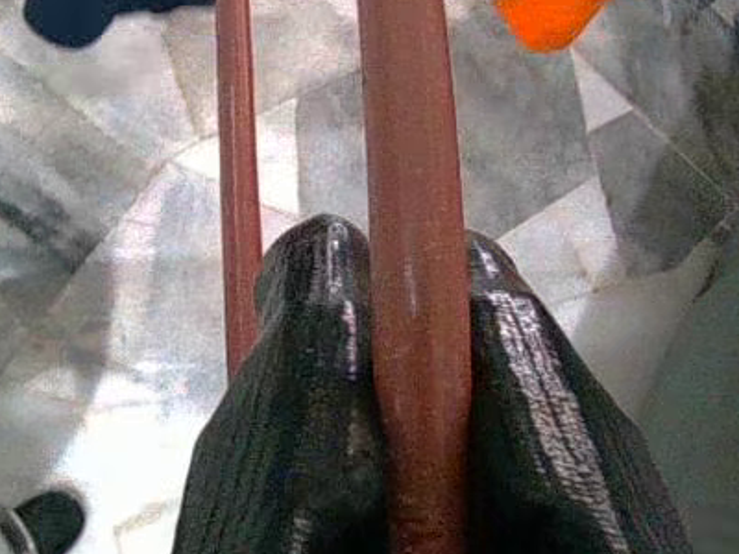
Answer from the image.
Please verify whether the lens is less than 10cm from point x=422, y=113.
Yes.
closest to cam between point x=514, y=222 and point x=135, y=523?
Point x=135, y=523.
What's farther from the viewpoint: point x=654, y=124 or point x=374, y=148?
Point x=654, y=124.
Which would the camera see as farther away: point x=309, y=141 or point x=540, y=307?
Point x=309, y=141.
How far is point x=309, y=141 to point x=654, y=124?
53.0cm.
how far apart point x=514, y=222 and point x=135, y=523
58.0cm.
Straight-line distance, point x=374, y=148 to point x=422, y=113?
0.6cm.
